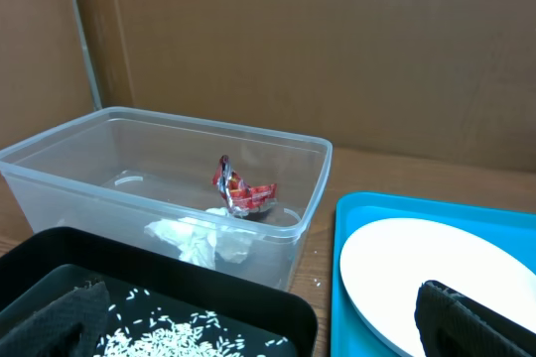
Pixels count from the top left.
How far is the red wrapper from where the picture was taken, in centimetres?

Around 34.5 cm.

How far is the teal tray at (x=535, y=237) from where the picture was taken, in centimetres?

Around 39.3 cm.

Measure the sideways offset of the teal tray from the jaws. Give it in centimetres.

Right by 33.4 cm.

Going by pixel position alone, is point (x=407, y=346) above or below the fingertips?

Below.

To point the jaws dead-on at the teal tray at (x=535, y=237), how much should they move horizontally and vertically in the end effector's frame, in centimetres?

Right by 33.4 cm and down by 16.5 cm.

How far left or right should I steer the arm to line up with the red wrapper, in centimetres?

Left by 1.6 cm.

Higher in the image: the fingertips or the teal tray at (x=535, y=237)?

The teal tray at (x=535, y=237).

